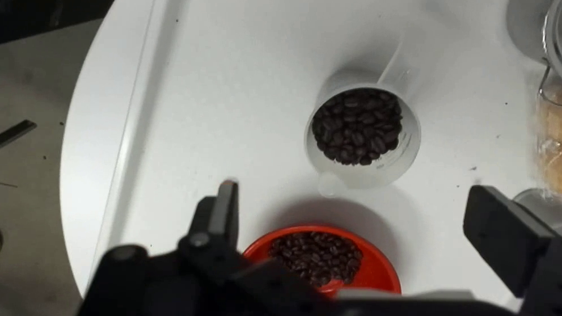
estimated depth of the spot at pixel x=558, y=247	12.1 centimetres.
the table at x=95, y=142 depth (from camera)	43.2 centimetres.
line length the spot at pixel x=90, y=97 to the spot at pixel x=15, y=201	130.2 centimetres.
